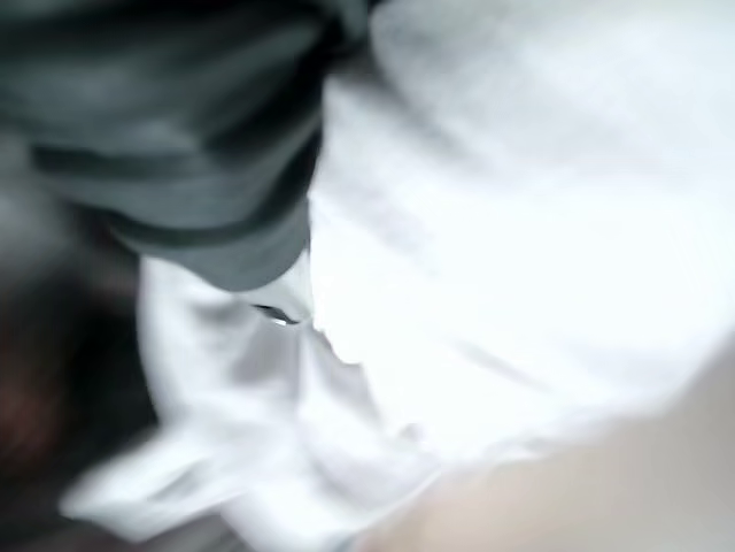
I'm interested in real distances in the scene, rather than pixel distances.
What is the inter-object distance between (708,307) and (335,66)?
10.5 centimetres

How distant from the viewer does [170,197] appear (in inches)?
2.95

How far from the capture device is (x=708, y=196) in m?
0.077

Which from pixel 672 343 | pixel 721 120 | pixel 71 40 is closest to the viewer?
pixel 71 40

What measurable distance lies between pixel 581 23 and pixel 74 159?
9.7 centimetres

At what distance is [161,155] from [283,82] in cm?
2.5

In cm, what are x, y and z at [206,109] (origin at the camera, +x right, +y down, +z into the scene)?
(-2.4, -3.0, 6.0)

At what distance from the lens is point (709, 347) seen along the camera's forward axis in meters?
0.106

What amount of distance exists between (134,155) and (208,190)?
0.52 inches

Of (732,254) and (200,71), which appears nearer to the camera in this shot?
(200,71)

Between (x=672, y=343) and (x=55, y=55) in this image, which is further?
(x=672, y=343)

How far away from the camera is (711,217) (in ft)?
0.258

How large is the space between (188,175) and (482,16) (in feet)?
0.198

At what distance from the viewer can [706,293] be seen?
0.288 ft

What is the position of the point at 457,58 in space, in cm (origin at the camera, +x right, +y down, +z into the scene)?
(2.0, -4.4, 6.9)

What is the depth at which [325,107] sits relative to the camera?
0.076m

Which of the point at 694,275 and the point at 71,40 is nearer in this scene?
the point at 71,40

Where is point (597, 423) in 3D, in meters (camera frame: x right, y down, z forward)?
(0.095, 0.050, 0.139)

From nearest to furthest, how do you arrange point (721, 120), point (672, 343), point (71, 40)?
point (71, 40)
point (721, 120)
point (672, 343)

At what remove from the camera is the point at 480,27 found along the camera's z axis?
6.5 cm

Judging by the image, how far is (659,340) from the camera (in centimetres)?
9.7

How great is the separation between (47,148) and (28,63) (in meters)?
0.023

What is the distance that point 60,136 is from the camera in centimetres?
6.4
